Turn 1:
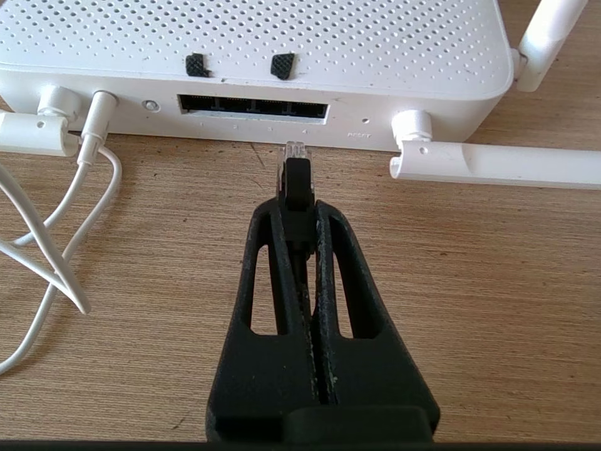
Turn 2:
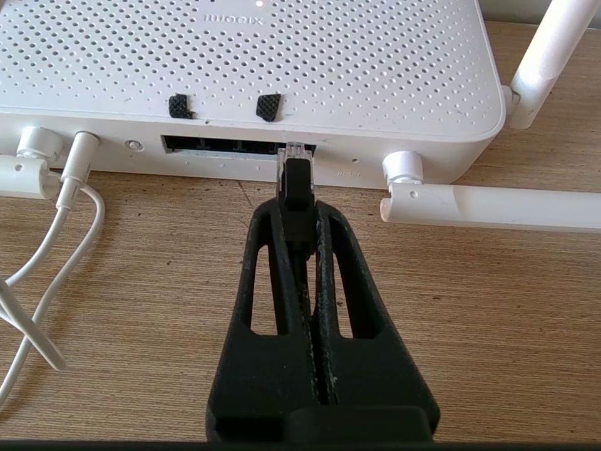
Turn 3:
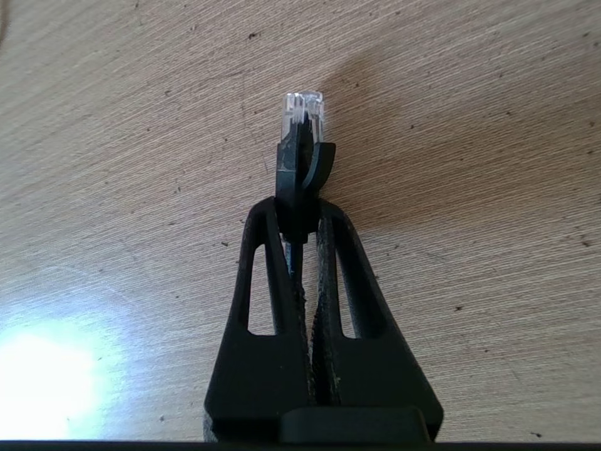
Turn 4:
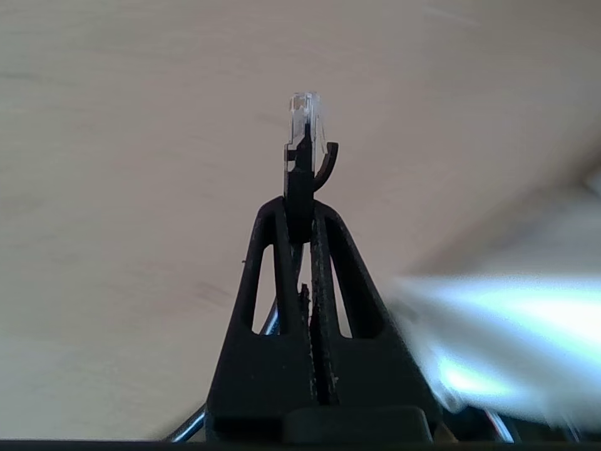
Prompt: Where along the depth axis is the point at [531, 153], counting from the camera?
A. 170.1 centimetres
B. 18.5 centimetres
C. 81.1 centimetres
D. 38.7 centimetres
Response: D

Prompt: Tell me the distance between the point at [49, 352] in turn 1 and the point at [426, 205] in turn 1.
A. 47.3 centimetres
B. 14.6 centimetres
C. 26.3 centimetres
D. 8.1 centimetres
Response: B

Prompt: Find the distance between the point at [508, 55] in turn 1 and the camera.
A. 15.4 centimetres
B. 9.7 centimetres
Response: A

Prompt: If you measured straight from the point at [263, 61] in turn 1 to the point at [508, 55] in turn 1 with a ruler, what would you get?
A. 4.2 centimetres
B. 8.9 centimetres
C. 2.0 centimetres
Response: B

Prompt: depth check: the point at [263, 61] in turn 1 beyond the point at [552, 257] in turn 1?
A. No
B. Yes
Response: A

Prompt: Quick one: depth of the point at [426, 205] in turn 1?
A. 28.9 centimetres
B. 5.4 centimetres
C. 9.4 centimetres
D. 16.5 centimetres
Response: D

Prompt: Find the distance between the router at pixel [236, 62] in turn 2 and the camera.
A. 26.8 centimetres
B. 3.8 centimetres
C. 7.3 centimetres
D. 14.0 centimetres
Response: D

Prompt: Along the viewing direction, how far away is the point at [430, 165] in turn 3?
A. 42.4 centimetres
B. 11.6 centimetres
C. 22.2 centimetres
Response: B

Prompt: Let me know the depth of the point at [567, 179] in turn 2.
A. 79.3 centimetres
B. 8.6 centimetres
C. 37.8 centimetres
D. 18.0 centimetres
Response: D

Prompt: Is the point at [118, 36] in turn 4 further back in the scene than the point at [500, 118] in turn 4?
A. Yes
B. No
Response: B

